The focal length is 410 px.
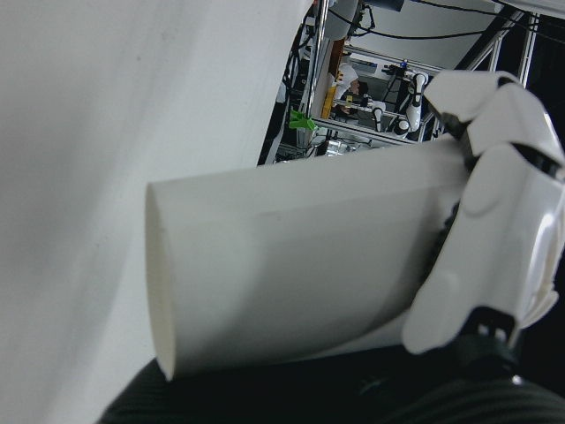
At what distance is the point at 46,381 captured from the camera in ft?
0.67

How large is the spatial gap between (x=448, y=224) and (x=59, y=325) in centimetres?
18.9

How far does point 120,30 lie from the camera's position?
181mm

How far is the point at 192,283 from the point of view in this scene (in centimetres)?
11.2

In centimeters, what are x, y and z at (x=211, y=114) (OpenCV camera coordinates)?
(-5.8, -8.2, 33.3)

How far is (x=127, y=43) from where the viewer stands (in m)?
0.19

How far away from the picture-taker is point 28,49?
132mm

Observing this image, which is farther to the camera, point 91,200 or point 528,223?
point 91,200

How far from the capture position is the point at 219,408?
0.313 feet

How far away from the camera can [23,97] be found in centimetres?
13.6

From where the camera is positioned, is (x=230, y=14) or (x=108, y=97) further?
(x=230, y=14)

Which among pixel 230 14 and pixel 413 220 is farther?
pixel 230 14

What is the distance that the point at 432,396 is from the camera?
0.281 ft

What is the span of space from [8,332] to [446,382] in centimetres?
16.7

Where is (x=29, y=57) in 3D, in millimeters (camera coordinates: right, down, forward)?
(-83, -52, 133)

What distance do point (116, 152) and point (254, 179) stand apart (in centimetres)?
12.3

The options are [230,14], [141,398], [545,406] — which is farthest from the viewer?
[230,14]

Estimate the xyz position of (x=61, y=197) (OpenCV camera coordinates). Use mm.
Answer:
(-94, -7, 173)

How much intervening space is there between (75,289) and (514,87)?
20.5cm

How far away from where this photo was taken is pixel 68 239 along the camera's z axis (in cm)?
18.7

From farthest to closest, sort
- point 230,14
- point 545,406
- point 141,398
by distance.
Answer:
point 230,14 > point 141,398 > point 545,406

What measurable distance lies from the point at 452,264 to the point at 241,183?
0.06 metres
